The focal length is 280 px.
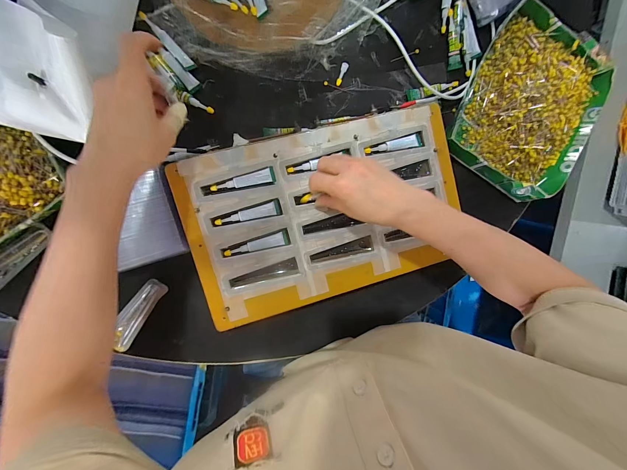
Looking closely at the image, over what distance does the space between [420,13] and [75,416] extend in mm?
639

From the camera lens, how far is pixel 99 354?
252 millimetres

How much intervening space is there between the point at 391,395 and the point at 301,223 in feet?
0.747

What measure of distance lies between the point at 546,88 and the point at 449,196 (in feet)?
0.781

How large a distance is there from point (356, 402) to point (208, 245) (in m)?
0.250

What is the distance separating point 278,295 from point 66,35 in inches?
13.38

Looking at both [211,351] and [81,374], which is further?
[211,351]

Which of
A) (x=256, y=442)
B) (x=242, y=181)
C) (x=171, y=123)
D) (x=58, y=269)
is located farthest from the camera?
(x=242, y=181)

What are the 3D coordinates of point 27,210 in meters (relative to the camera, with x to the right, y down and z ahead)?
(-0.344, -0.029, 0.331)

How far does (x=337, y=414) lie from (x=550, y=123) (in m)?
0.530

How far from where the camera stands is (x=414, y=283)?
1.467ft

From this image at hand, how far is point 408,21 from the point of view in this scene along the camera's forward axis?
422 millimetres

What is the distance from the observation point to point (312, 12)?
39.3 centimetres

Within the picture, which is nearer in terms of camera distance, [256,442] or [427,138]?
[256,442]

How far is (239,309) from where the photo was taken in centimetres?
36.7

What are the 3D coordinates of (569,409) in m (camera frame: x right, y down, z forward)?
(0.168, 0.115, 0.180)

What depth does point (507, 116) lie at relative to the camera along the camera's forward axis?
1.435 ft

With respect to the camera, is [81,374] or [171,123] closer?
[81,374]

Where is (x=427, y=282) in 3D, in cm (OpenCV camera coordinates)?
(18.8, 7.9, 45.5)

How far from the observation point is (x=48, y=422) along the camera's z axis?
0.211 m

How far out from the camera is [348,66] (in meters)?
0.407

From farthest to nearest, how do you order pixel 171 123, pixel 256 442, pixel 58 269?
pixel 171 123
pixel 58 269
pixel 256 442

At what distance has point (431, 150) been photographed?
0.401 metres
